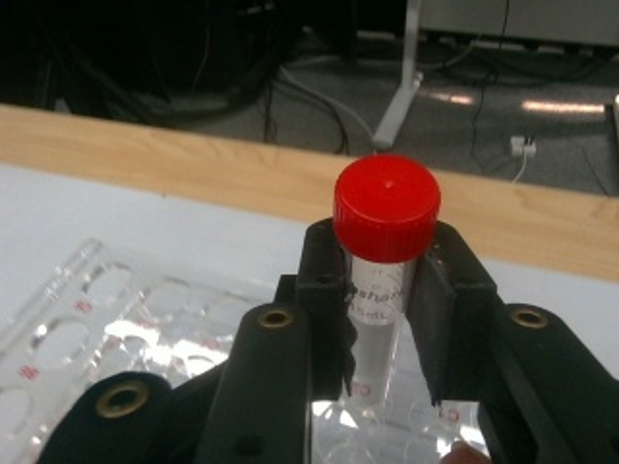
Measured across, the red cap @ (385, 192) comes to 0.7 inches.
